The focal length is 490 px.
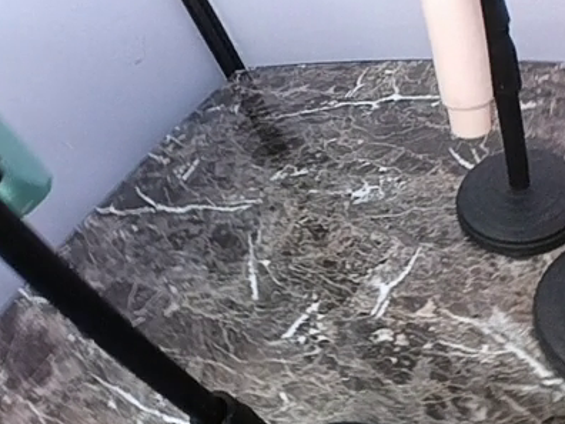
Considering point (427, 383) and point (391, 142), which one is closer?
point (427, 383)

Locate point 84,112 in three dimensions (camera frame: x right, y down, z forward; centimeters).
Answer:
(-29.7, -15.2, 68.6)

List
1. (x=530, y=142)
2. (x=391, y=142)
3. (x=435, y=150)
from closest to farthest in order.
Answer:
1. (x=530, y=142)
2. (x=435, y=150)
3. (x=391, y=142)

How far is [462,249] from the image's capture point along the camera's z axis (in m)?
0.360

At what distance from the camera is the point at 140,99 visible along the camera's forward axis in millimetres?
755

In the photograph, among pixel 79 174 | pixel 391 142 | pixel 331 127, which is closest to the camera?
pixel 391 142

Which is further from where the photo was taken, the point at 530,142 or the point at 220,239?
the point at 220,239

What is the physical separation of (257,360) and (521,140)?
10.02 inches

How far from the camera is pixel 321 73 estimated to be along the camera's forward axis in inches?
26.72

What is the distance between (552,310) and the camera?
0.274 m

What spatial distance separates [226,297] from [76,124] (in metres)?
0.415

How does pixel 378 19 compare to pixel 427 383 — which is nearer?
pixel 427 383

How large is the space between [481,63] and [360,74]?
15.81 inches

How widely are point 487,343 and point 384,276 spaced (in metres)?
0.103

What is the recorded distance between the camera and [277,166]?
0.549 metres

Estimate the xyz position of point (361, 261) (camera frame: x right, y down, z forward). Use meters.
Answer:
(0.065, 0.041, 0.395)

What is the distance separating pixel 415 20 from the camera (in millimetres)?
587

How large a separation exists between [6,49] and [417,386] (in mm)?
647

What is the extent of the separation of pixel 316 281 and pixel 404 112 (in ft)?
0.777

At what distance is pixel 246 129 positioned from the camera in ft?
2.135

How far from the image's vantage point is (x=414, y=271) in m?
0.364

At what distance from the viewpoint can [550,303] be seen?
0.278 meters

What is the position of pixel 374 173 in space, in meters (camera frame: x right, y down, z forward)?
(0.089, -0.037, 0.468)
